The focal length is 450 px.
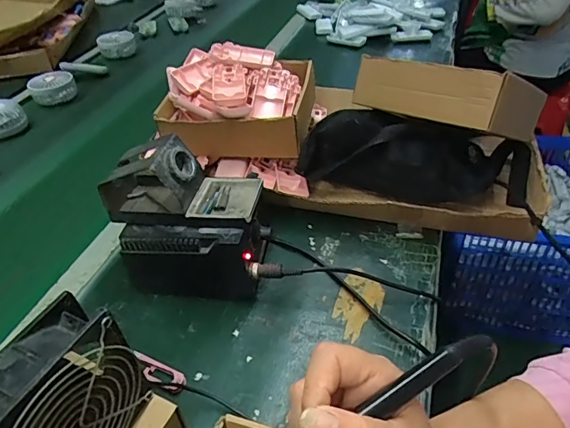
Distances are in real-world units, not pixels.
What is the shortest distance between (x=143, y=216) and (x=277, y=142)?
0.230 m

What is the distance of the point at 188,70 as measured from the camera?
2.271 ft

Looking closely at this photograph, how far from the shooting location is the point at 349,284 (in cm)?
53.0

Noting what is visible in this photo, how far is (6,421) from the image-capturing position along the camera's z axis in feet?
0.831

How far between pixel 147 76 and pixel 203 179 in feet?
2.702

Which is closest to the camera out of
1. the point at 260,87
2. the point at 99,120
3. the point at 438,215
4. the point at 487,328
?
the point at 438,215

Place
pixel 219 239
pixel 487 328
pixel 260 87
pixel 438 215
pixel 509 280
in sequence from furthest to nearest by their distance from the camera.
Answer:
pixel 487 328
pixel 509 280
pixel 260 87
pixel 438 215
pixel 219 239

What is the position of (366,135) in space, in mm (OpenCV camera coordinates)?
(111, -107, 612)

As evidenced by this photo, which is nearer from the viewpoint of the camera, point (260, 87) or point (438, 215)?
point (438, 215)

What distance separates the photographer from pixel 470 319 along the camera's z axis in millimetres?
1289

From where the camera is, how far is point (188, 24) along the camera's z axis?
1313mm

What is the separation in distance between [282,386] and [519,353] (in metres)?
1.116

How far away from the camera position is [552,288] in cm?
115.8

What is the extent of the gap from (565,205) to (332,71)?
74.4 cm

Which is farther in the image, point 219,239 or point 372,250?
point 372,250

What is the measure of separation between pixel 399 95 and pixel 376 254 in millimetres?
221

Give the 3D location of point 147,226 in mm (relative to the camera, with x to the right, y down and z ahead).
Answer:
(-151, 14, 493)

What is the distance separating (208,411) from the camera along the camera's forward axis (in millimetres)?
420

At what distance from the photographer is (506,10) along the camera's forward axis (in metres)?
1.178

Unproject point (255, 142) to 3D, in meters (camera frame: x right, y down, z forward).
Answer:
(-0.041, -0.102, 0.641)

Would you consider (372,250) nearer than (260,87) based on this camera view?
Yes

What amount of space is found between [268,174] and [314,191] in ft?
0.261

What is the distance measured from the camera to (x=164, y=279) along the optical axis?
518 millimetres
